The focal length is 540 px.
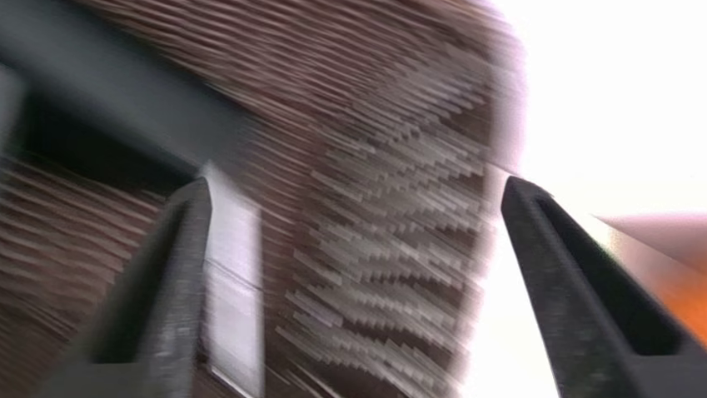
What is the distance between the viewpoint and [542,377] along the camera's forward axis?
1.182 feet

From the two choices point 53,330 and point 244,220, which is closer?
point 53,330

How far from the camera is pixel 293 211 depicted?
266 millimetres

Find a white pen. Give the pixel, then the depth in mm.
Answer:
(231, 286), 248 mm

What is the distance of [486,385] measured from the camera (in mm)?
336

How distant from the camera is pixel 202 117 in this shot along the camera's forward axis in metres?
0.19

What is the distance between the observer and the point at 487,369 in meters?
0.34

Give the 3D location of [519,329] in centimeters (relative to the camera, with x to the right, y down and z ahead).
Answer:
(10.7, 8.5, 35.7)

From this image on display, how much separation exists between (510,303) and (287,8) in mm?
234

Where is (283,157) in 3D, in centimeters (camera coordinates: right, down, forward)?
(-3.6, -2.1, 26.9)

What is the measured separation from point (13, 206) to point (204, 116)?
0.09 meters

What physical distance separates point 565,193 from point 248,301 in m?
0.23

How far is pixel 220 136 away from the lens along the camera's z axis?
193mm

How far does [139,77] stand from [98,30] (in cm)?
2.0

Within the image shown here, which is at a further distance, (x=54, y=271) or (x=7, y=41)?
(x=54, y=271)

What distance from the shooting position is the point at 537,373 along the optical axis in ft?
1.18

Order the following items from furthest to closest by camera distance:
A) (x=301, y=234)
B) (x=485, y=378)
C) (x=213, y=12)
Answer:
(x=485, y=378) → (x=301, y=234) → (x=213, y=12)

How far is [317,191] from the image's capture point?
26.5 centimetres
